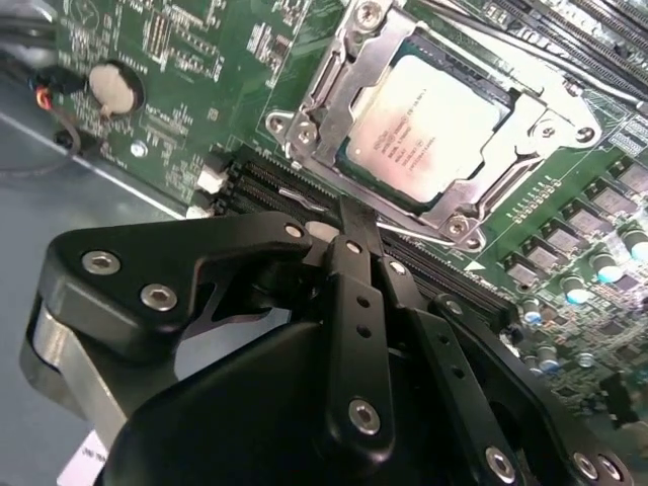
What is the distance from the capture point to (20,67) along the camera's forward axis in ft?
0.63

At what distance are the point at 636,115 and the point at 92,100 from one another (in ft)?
0.69

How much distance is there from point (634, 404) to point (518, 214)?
106 mm

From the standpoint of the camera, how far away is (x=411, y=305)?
11.2cm

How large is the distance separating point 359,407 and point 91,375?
46 millimetres

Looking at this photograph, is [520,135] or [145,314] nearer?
[145,314]

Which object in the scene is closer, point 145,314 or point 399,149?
point 145,314

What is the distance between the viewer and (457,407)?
2.96 inches

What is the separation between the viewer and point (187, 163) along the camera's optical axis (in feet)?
0.60

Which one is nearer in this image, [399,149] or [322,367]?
[322,367]

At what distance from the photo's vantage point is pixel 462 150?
14.1cm

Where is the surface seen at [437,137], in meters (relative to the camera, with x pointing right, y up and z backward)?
(0.040, 0.036, -0.140)

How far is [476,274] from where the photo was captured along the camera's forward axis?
17.8 centimetres

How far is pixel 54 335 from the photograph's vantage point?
2.84 inches

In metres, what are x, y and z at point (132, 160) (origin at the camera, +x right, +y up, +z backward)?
(-0.090, 0.038, -0.189)

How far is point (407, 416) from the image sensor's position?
7.8 cm

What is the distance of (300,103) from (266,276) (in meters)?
0.08

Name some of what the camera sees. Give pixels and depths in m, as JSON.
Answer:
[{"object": "cpu", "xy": [430, 115], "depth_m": 0.136}]
